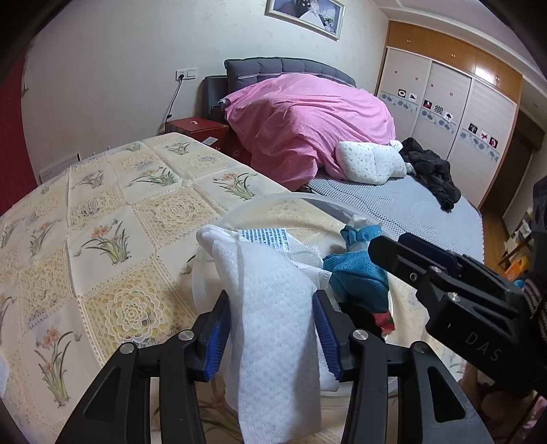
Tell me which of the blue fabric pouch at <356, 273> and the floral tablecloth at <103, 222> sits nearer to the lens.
the blue fabric pouch
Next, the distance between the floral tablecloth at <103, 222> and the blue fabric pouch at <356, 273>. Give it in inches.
Approximately 11.5 in.
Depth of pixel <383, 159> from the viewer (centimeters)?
Roughly 108.6 cm from the viewpoint.
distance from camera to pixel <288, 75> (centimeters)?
Approximately 123.5 cm.
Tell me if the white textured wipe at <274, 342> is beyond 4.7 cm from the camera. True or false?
true
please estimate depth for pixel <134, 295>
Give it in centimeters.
The camera is 15.5 cm from pixel <134, 295>.
